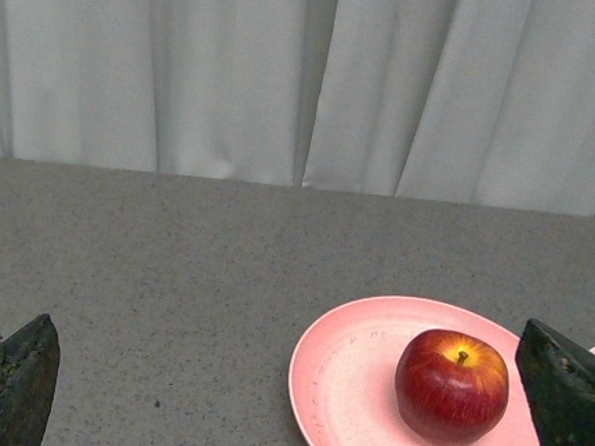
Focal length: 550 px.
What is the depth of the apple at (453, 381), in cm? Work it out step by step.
Physical span: about 8.1 cm
Endpoints: (433, 442), (468, 336)
Apparent span = sqrt((468 - 433)^2 + (442 - 336)^2) = 112 px
Distance from the camera = focal length * physical span / apparent span = 550 * 8.1 / 112 = 39.8 cm
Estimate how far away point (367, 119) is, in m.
0.687
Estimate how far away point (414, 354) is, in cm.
40.0
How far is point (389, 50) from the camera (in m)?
0.647
